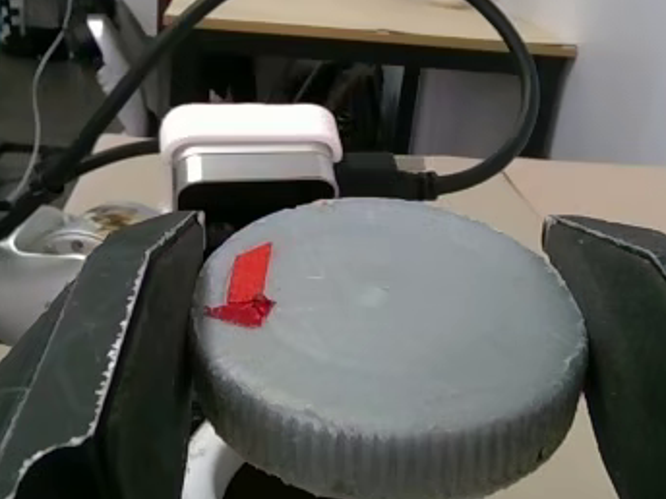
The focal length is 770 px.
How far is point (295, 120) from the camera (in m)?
0.193
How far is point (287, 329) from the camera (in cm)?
8.6
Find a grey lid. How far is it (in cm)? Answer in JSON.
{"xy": [411, 370], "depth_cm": 8.0}
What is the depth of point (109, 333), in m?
0.068
